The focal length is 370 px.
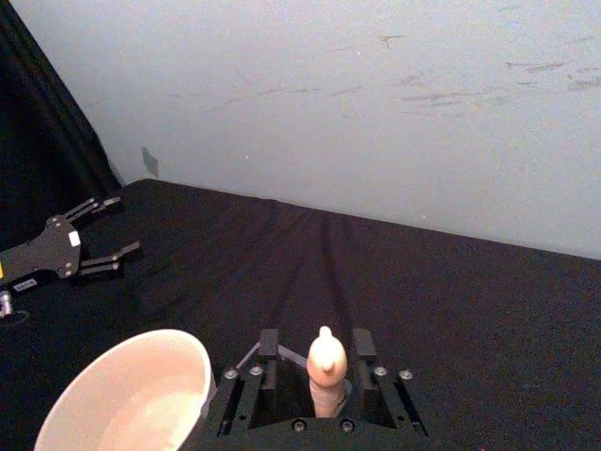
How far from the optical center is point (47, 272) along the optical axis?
1.159 ft

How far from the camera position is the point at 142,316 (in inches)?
17.92

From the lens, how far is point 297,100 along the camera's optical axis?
0.46 meters

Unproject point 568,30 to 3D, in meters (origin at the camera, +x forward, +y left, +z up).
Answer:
(0.269, -0.198, 0.143)

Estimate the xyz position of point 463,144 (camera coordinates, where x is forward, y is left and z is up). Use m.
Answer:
(0.365, -0.164, 0.081)

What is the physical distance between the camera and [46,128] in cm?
85.0

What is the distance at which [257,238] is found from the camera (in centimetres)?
52.7

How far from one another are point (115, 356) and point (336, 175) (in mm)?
331

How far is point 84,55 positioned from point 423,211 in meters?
0.71

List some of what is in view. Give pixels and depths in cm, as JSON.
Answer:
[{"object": "handle", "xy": [326, 369], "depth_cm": 13.9}]

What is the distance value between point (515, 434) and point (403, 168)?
0.901 feet

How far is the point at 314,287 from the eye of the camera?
414mm

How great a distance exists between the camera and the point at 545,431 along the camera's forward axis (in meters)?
0.24

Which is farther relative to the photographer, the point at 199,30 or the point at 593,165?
the point at 199,30

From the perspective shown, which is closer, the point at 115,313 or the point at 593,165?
the point at 593,165

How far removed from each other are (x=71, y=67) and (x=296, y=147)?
594 millimetres

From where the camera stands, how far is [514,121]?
1.069ft

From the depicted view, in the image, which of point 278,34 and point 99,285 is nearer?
point 278,34
